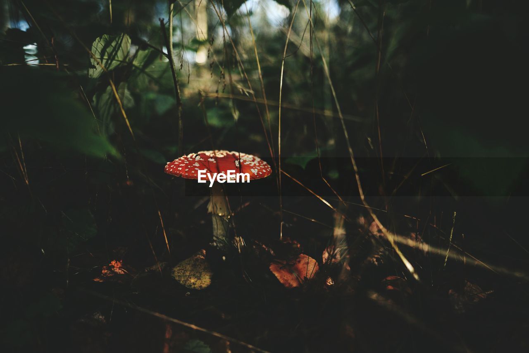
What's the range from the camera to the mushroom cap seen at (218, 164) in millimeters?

The range from the camera to the mushroom cap seen at (218, 164) is 370 millimeters.

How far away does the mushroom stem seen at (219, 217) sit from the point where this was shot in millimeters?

From the lens, the mushroom stem seen at (219, 217) is about 423 millimeters away.

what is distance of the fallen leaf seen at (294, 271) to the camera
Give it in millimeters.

Measured from the camera, the fallen leaf seen at (294, 271) is 340 millimeters away.

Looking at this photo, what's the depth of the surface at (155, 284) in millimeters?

The depth of the surface at (155, 284) is 330 millimeters.

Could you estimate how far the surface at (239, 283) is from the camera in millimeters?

The distance from the camera to the surface at (239, 283) is 333 millimeters.

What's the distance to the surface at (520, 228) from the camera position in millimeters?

Measured from the camera, the surface at (520, 228) is 346 millimeters away.

